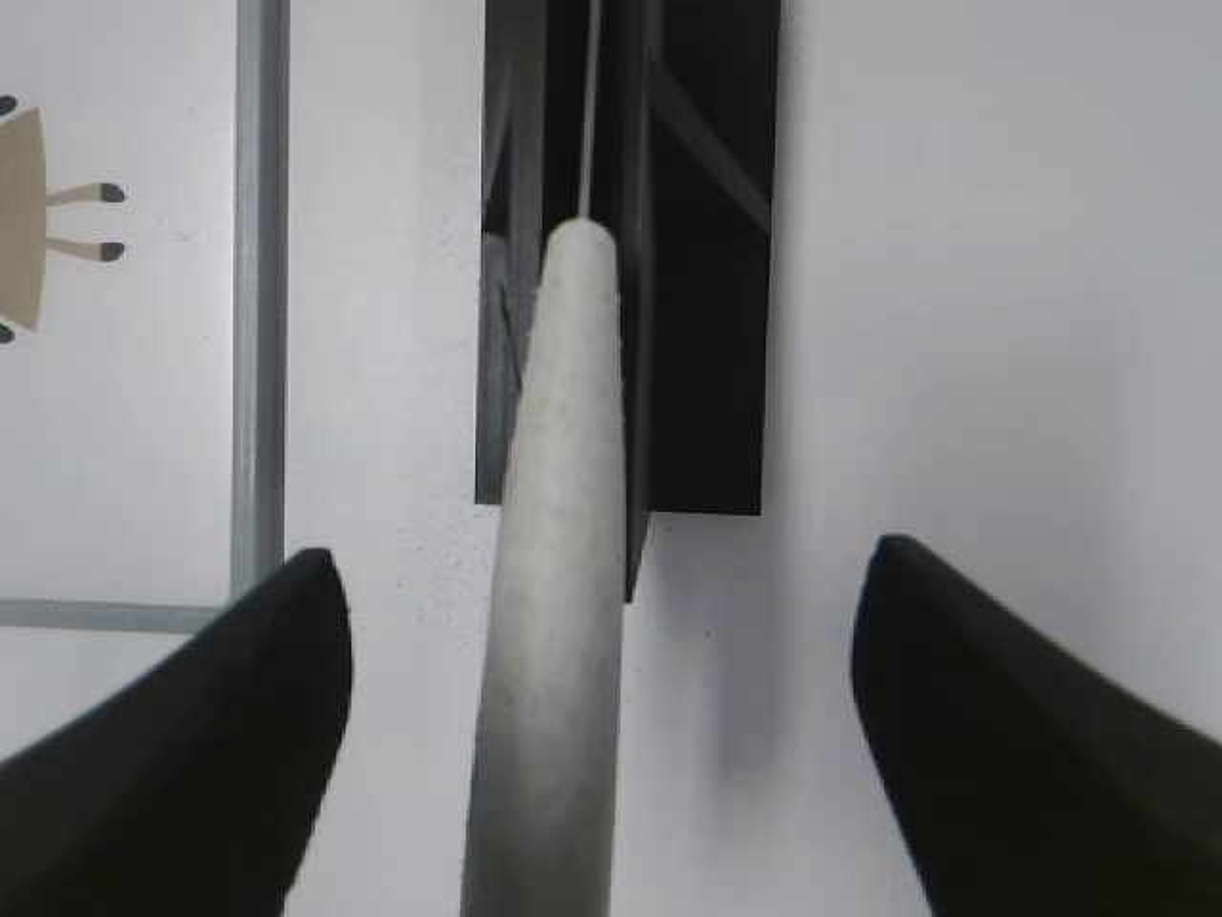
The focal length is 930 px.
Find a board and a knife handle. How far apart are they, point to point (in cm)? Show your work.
Board: at (260, 383), depth ~ 25.9 cm
Knife handle: at (558, 572), depth ~ 11.9 cm
Gap in the image plane ~ 9.5 cm
Depth gap = 25.9 - 11.9 = 14.0 cm
Distance = sqrt(gap in the image plane**2 + depth gap**2) = sqrt(9.5**2 + 14.0**2) = 16.9 cm
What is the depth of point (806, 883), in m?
0.262
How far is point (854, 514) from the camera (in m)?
0.256
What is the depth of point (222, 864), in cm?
8.5
